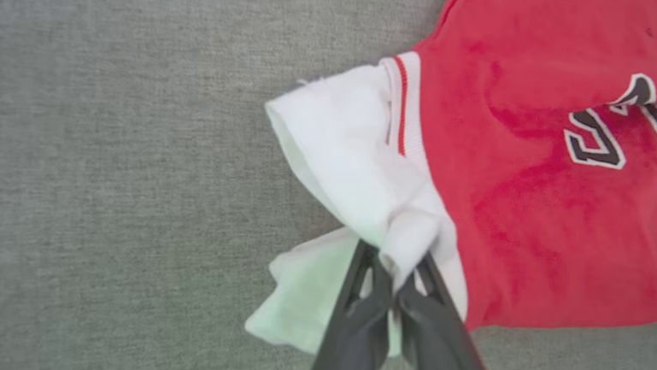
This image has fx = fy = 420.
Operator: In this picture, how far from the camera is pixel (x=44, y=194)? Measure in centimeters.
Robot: around 14.7 cm
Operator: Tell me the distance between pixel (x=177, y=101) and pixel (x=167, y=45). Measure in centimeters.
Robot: around 2.0 cm
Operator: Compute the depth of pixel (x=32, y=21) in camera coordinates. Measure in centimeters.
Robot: around 15.1 cm
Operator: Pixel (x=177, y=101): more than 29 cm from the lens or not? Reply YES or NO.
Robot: NO
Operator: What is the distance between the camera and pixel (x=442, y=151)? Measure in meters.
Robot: around 0.145 m
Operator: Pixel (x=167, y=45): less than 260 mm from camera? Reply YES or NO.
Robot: YES
